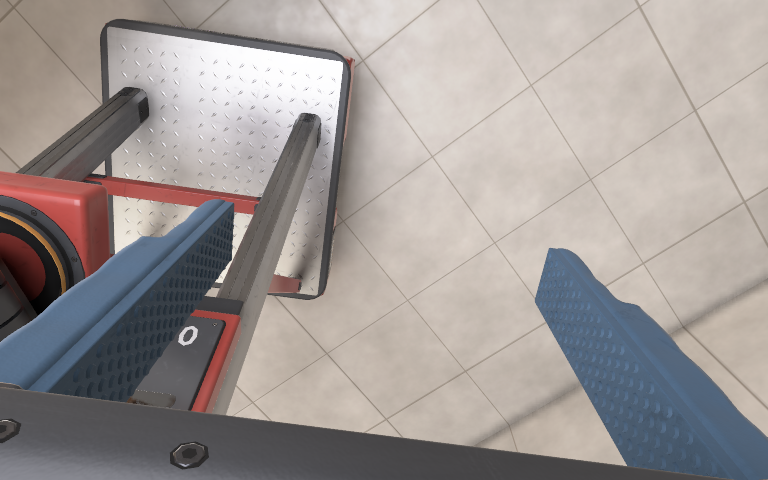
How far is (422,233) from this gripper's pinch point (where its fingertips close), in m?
1.265

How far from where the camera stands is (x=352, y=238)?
58.10 inches

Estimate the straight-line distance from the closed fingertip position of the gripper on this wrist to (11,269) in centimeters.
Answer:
48.3

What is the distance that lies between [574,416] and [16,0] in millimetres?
1824

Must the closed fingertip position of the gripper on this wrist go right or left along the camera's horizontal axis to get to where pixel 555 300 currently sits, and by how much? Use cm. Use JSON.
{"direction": "right", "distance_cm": 6.0}

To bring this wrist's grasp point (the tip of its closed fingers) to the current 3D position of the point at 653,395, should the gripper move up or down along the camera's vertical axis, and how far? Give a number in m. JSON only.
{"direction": "down", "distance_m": 0.031}

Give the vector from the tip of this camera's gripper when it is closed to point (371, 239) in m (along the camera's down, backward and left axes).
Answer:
(-0.007, -1.268, 0.037)

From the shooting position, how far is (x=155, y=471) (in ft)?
0.213

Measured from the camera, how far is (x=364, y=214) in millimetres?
1451

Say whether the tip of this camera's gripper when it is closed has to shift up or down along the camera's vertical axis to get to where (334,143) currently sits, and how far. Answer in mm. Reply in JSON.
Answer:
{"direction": "up", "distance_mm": 222}

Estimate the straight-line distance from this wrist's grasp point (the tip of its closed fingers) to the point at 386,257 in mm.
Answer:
1287

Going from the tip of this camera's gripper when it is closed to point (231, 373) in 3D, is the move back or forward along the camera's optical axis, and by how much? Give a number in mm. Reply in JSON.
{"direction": "forward", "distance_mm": 394}

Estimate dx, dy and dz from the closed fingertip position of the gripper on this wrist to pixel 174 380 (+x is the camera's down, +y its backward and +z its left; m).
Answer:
(0.133, -0.316, 0.209)

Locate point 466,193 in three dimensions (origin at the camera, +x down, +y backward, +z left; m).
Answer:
(-0.125, -1.427, -0.222)

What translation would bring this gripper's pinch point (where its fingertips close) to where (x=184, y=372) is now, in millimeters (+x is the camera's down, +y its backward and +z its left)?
(128, -325, 202)

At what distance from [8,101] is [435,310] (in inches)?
49.49

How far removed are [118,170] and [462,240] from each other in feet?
2.889

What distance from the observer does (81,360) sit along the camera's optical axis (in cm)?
10.1

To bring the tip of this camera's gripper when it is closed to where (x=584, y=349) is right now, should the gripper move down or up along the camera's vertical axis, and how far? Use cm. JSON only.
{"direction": "down", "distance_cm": 2.8}

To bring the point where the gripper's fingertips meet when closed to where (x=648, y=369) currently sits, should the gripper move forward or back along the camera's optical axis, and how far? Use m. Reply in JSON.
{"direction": "back", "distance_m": 0.080}
